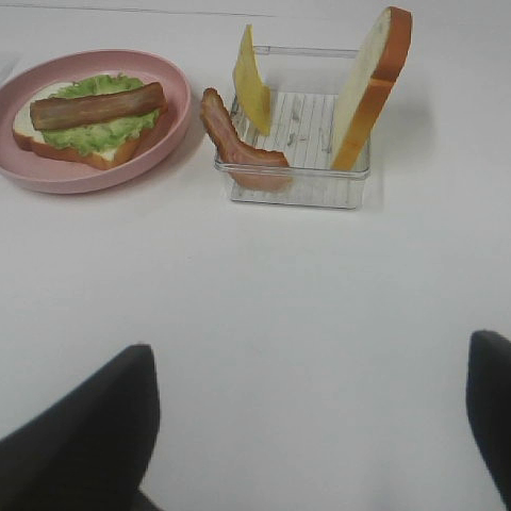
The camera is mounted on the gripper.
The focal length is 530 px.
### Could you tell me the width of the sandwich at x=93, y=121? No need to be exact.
12 centimeters

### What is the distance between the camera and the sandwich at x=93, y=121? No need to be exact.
52 centimeters

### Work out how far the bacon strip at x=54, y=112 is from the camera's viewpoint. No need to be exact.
52 centimeters

